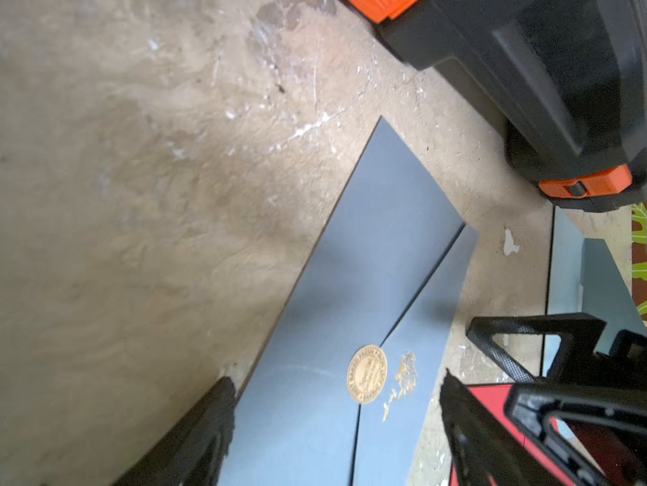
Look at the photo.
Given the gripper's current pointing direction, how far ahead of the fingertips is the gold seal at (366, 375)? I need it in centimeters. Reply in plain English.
The remaining forward travel before the fingers are even with the gold seal at (366, 375) is 2.8 cm.
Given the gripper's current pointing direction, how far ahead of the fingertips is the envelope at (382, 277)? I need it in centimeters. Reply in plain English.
The remaining forward travel before the fingers are even with the envelope at (382, 277) is 5.5 cm.
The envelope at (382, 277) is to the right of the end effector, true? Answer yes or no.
Yes
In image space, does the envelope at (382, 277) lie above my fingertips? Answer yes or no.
Yes.
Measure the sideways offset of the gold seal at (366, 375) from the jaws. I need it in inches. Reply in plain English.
To be in line with the gold seal at (366, 375), the fingertips should slide 0.5 in to the right.
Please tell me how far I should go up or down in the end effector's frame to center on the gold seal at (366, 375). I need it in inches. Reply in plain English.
In the gripper frame, the vertical correction needed to align with the gold seal at (366, 375) is 1.1 in down.
